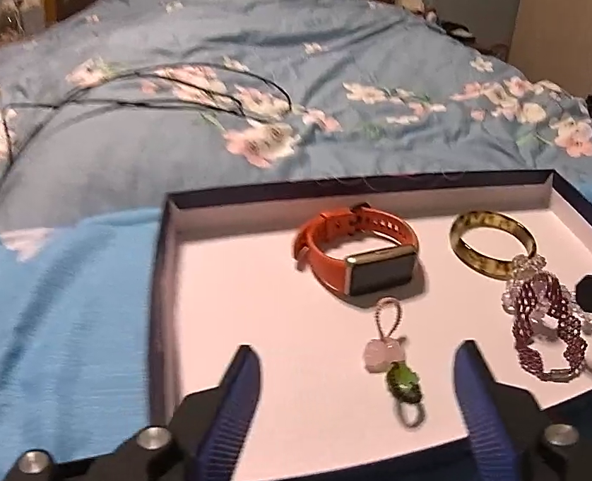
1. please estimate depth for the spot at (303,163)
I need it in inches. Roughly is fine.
22 inches
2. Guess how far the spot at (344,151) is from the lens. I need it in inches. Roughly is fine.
23 inches
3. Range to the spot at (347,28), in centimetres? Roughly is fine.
117 centimetres
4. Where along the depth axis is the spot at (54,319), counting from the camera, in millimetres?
216 millimetres
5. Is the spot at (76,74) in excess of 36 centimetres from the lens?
Yes
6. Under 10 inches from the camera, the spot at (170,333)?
Yes
